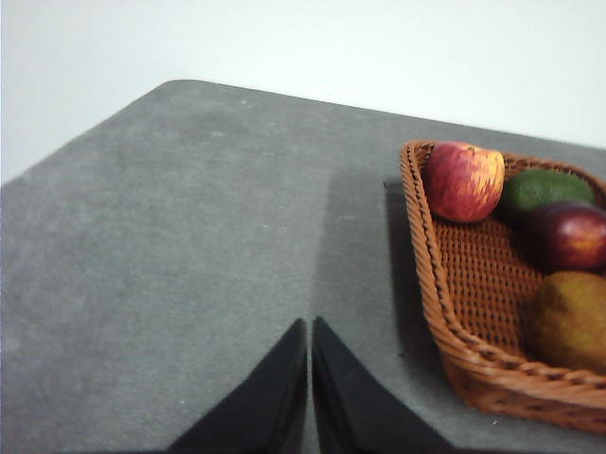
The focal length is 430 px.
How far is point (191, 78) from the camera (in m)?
0.705
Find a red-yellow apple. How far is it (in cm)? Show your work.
Pixel: (464, 174)
Opposite edges: (452, 219), (471, 145)
Size in the image = √((471 − 452)² + (219 − 145)²) = 76 px
Physical size ≈ 6.8 cm
Distance = focal length × physical size ÷ size in the image = 430 × 6.8 ÷ 76 = 38.5 cm
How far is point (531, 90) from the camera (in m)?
0.674
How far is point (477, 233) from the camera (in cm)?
39.7
